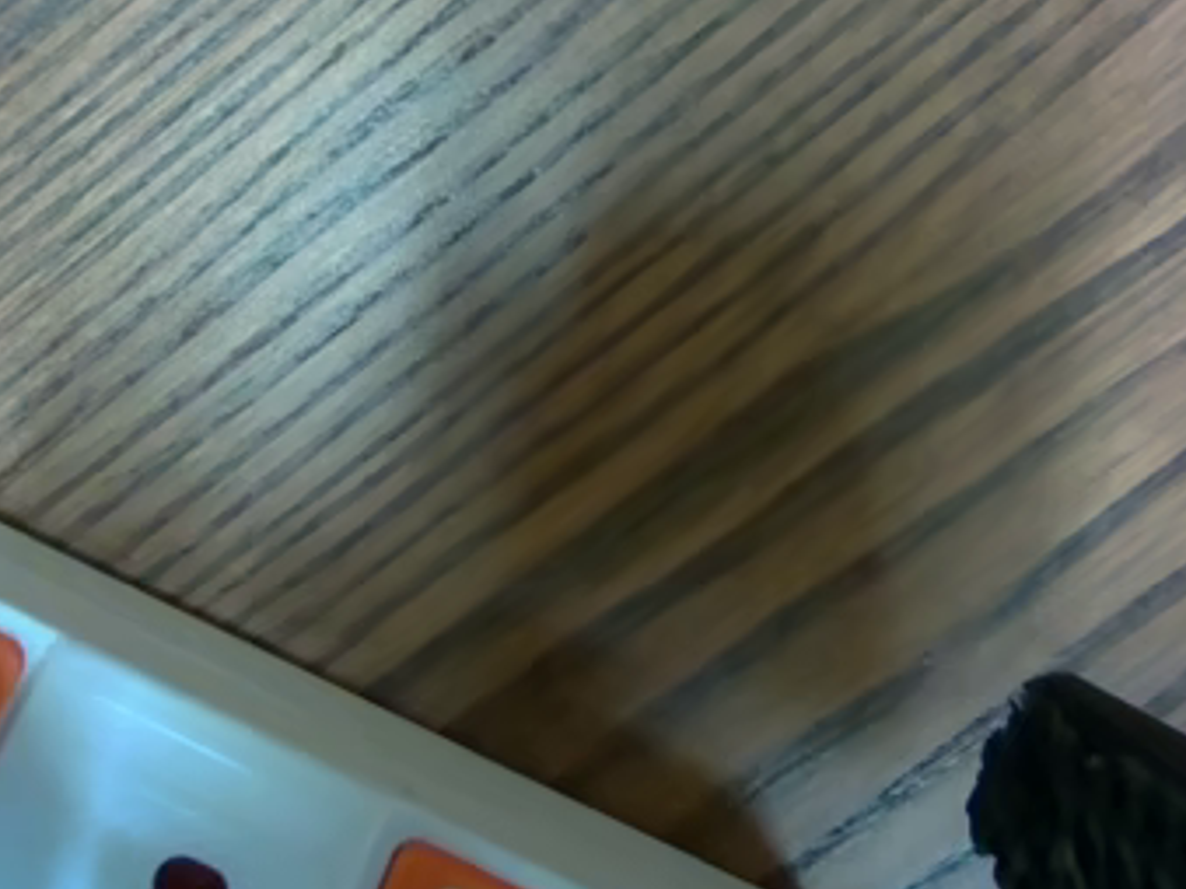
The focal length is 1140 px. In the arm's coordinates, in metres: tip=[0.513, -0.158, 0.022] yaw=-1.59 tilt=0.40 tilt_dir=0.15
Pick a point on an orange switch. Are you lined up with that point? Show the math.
Orange switch: pixel (425, 876)
Going straight down, the gripper lands at: (481, 635)
Gap right in the image ~ -0.004 m
Gap up in the image ~ -0.016 m
Image right, in the arm's axes = (cos(yaw), sin(yaw)) = (cos(-1.59), sin(-1.59)) = (-0.019, -1.000)
Image up, in the arm's axes = (-sin(yaw), cos(yaw)) = (1.000, -0.019)
Move = gap right * image right + gap up * image up = -0.004 * (-0.019, -1.000) + (-0.016) * (1.000, -0.019) = (-0.016, 0.004) m
New position = tip + move = (0.513, -0.158) + (-0.016, 0.004) = (0.497, -0.154) m
Distance to move = sqrt((-0.016)**2 + 0.004**2) = 0.016 m
Lined up (within 0.02 m)? 0.016 < 0.02, so yes
